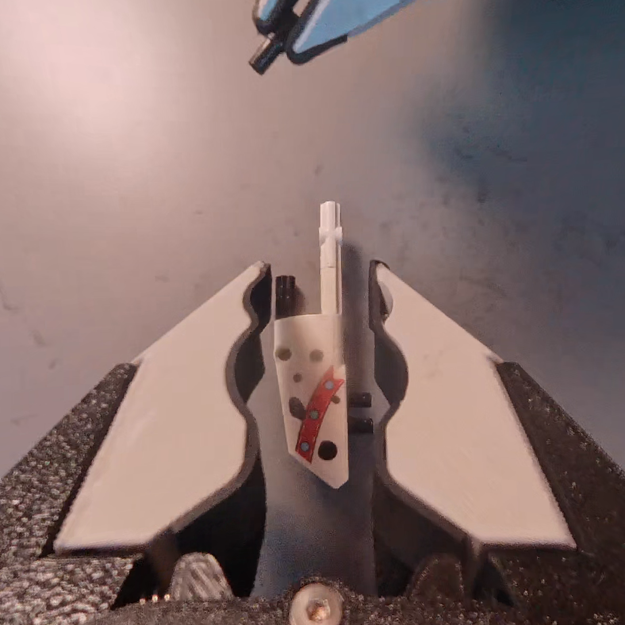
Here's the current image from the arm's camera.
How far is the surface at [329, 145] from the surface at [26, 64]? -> 5.0 inches
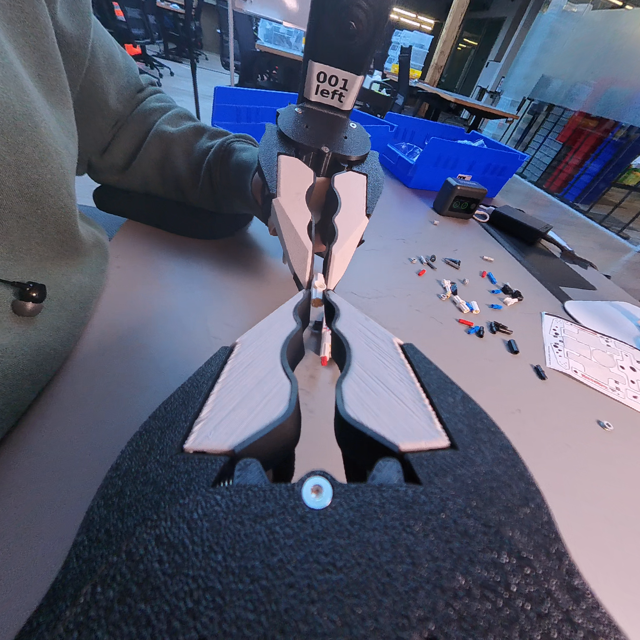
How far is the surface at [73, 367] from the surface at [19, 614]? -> 4.9 inches
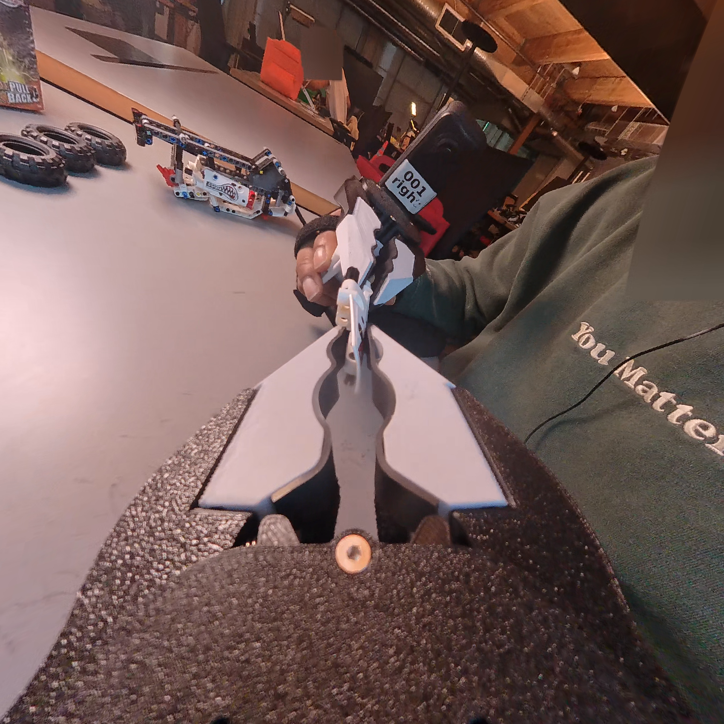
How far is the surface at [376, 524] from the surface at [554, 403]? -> 6.7 inches
